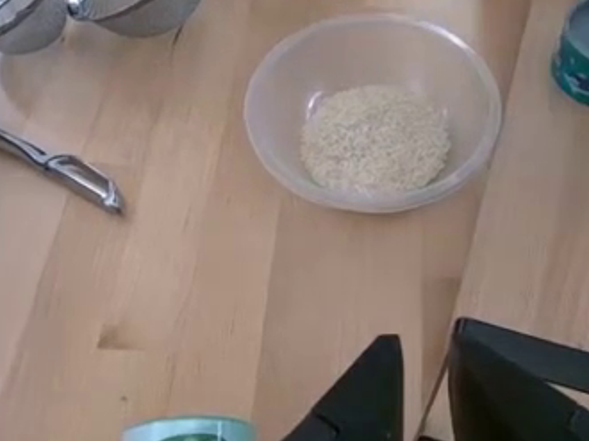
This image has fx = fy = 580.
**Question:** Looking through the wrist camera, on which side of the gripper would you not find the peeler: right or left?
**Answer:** Right

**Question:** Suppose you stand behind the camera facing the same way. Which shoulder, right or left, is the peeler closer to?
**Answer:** Left

